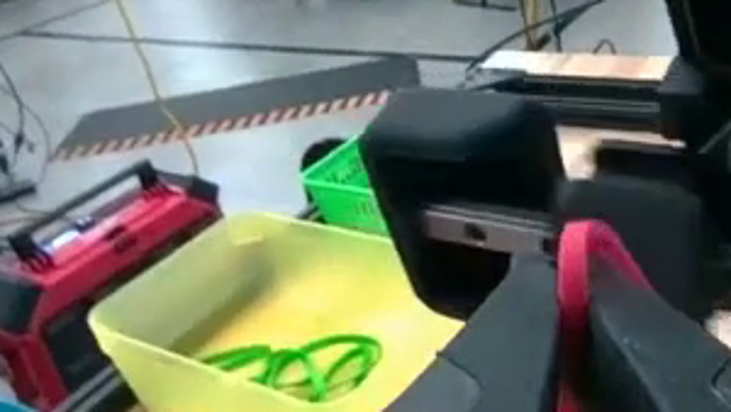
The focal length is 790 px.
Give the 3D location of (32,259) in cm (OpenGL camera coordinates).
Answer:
(-64.7, -10.2, -169.4)

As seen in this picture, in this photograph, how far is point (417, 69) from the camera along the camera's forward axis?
3.414 m

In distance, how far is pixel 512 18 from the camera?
377.6 cm

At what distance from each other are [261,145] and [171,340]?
101.00 inches

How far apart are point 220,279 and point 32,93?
3.920 metres

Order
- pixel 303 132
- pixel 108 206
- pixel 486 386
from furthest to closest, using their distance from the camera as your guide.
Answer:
pixel 303 132 > pixel 108 206 > pixel 486 386

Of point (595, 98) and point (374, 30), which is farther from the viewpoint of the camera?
point (374, 30)

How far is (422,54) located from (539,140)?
3.457 meters

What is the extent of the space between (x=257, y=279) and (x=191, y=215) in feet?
4.360

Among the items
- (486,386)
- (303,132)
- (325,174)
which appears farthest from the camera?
(303,132)

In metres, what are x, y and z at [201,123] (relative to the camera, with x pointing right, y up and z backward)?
(-0.651, 0.342, -3.342)

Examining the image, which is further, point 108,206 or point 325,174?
point 108,206

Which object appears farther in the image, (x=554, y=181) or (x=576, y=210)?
(x=554, y=181)

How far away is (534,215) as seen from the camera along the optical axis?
172mm

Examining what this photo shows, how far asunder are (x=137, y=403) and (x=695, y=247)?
0.419 m

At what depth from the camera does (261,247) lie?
53.7 cm

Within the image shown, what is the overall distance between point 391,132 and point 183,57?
168.24 inches

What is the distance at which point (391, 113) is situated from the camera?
18.0 cm

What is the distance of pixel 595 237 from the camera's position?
4.03 inches

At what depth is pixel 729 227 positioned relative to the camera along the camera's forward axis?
0.150m

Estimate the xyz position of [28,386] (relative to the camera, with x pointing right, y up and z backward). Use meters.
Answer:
(-0.657, -0.354, -1.715)

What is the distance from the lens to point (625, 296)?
0.289 feet

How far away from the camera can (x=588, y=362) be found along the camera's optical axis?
0.087 metres
